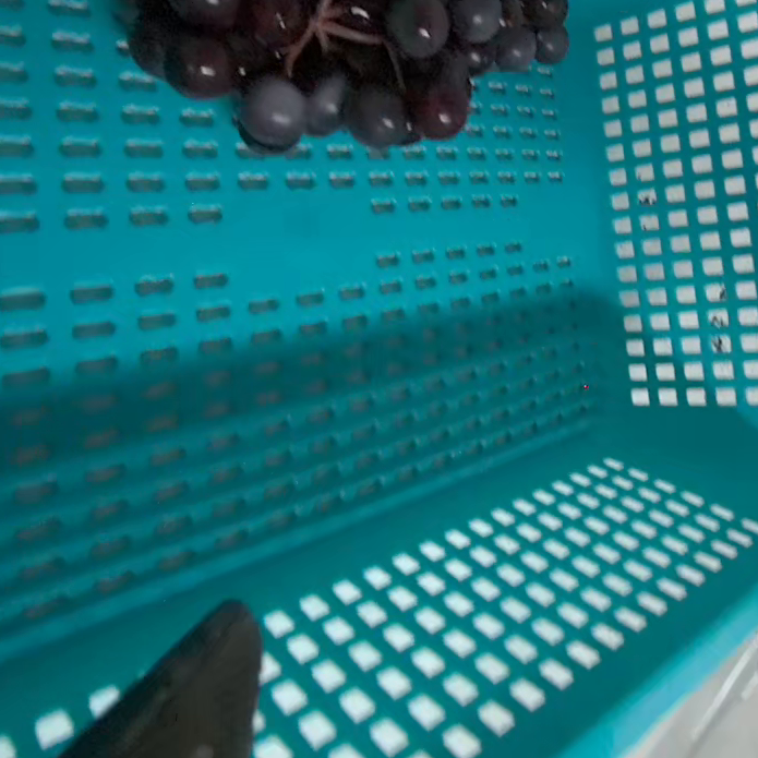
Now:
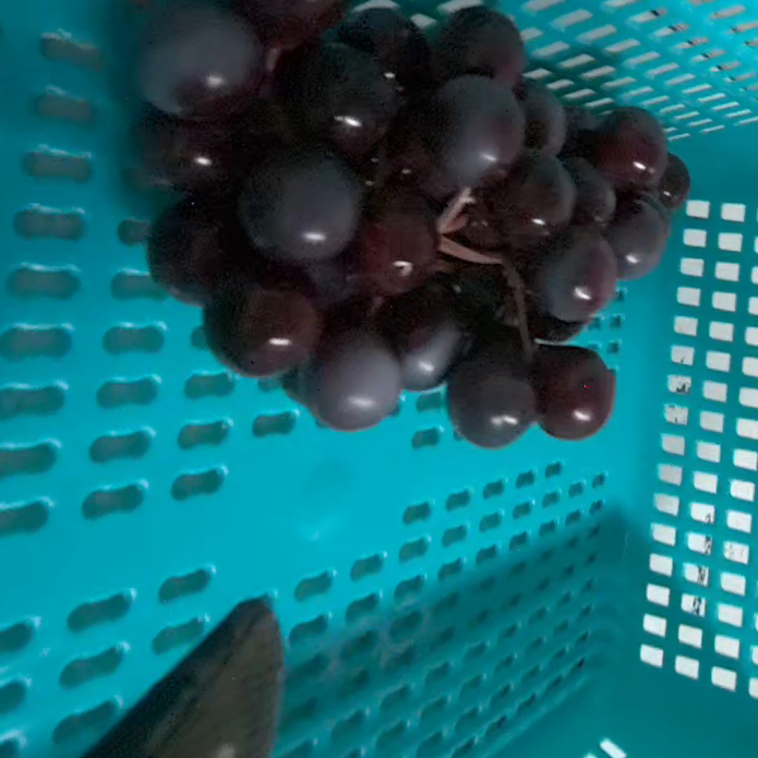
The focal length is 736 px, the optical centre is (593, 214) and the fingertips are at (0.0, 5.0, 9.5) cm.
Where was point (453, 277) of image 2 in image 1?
[347, 54]
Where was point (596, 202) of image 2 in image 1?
out of view
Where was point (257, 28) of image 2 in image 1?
out of view
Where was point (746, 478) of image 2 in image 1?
[681, 234]
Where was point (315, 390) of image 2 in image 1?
[247, 110]
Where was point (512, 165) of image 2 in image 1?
out of view
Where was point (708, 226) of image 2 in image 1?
[613, 44]
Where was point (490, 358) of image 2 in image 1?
[369, 87]
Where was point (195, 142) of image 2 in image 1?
out of view
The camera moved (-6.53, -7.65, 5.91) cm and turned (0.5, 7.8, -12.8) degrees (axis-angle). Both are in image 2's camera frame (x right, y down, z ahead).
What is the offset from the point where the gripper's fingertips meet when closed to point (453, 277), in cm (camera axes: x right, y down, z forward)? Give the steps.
Same point in image 1: (347, 54)
Lens distortion: small
Corrected for the turn = (347, 54) rotated by (-0.5, -7.8, 12.8) degrees = (275, -12)
Disparity in y = -12 - 277 = -289 px
Pixels from centre = -12 - 214 = -226 px
Depth = (focal length × move down - pixels from centre × move ahead) / disparity = (736 × (-7.65) - (-226) × 5.91) / (-289) = (-5630.4 - (-1335.66)) / (-289) = -4294.74 / (-289) = 14.9 cm
Right of the camera = (x - centre x) × depth / focal length = (453 - 593) × 14.9 / 736 = -2.8 cm
Down from the camera = (y - centre y) × depth / focal length = (277 - 214) × 14.9 / 736 = 1.3 cm
Offset = (right, down, depth) - fingertips = (-2.8, 1.3, 14.9) - (0.0, 5.0, 9.5) = (-2.8, -3.7, 5.4) cm
If I closed now, would that point be between the fingertips? no
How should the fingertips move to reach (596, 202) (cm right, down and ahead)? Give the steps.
Same point in image 1: out of view, so can't triangulate
Estimated depth ≈ 15.9 cm
Right of the camera = (x - centre x) × depth / focal length = (596 - 593) × 15.9 / 736 = 0.1 cm
Down from the camera = (y - centre y) × depth / focal length = (202 - 214) × 15.9 / 736 = -0.3 cm
Offset = (right, down, depth) - fingertips = (0.1, -0.3, 15.9) - (0.0, 5.0, 9.5) = (0.1, -5.3, 6.4) cm
If I closed now, would that point be between the fingertips? no
